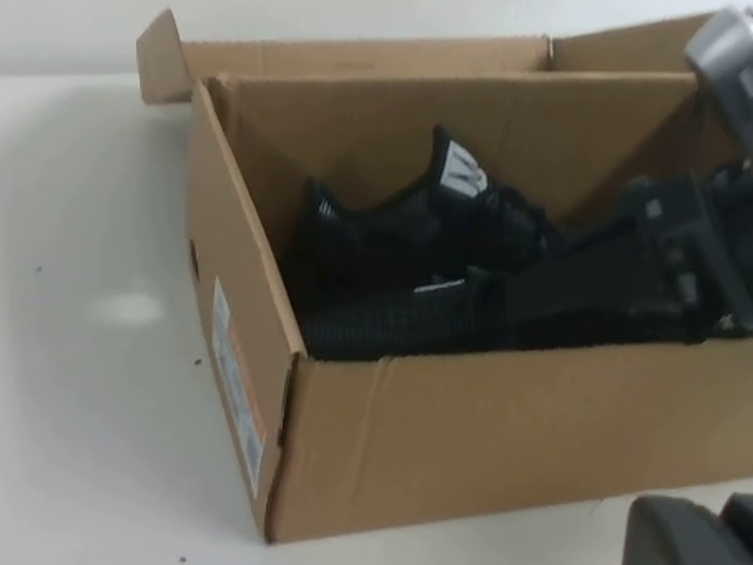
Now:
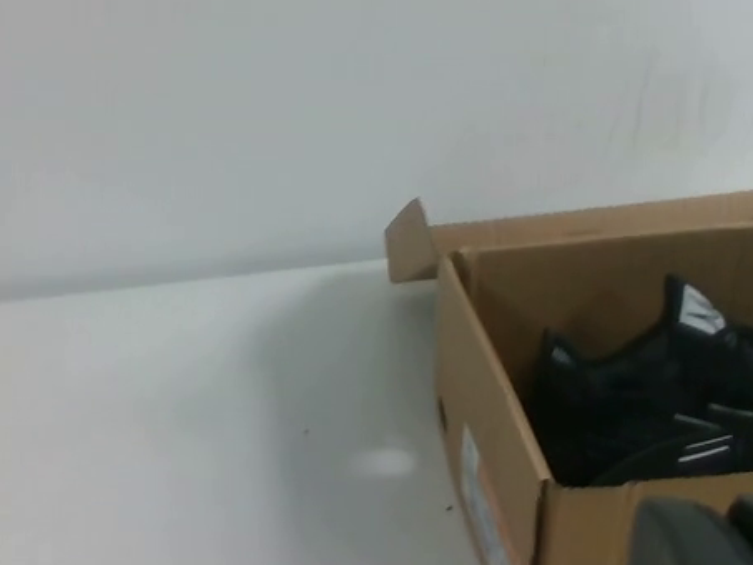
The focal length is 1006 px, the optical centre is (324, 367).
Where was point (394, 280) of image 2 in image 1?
[147, 100]
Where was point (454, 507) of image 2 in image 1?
[203, 363]
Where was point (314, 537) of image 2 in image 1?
[46, 394]
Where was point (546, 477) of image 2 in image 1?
[298, 350]
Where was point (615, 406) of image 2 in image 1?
[375, 264]
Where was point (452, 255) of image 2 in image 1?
[209, 81]
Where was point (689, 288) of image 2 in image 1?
[454, 145]
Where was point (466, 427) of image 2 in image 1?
[217, 281]
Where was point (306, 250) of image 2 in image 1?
[47, 55]
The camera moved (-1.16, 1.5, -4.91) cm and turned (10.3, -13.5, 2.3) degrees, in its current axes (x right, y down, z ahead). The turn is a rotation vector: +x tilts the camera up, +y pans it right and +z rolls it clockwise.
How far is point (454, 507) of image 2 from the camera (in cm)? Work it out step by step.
Match in image 1: (203, 363)
Lens distortion: small
Corrected for the turn = (203, 363) rotated by (-10.3, 13.5, -2.3) degrees = (445, 547)
Shift in y = 547 - 507 = 40 px
Pixels from centre = 547 - 367 = 180 px
Depth = (focal length · move down - pixels from centre · move ahead) / shift = (1006 · 1.5 - 180 · (-4.91)) / 40 = (1509 - (-883.8)) / 40 = 2392.8 / 40 = 59.8 cm
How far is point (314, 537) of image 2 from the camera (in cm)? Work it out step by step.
Match in image 1: (46, 394)
Lens distortion: small
Corrected for the turn = (46, 394) rotated by (-10.3, 13.5, -2.3) degrees = (292, 581)
Shift in y = 581 - 537 = 44 px
Pixels from centre = 581 - 367 = 214 px
Depth = (focal length · move down - pixels from centre · move ahead) / shift = (1006 · 1.5 - 214 · (-4.91)) / 44 = (1509 - (-1050.74)) / 44 = 2559.74 / 44 = 58.2 cm
